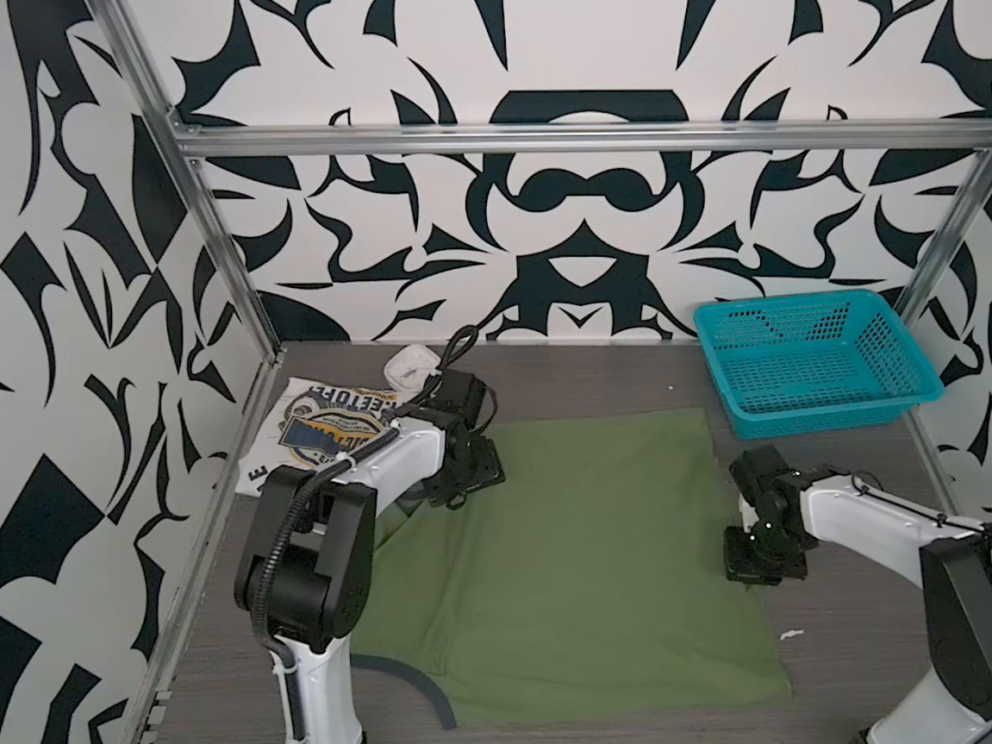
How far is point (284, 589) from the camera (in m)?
0.517
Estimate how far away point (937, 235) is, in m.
1.089
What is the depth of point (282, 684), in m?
0.578
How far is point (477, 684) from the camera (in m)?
0.835
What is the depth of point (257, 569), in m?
0.524
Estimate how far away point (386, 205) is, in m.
1.063
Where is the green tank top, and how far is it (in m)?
(604, 572), 0.945 m
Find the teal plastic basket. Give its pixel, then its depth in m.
(833, 359), 1.217 m
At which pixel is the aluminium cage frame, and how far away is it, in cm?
(198, 143), 95.3 cm
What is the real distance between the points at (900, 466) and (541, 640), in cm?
65.6
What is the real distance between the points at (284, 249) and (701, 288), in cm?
73.5
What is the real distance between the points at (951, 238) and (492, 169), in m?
0.755
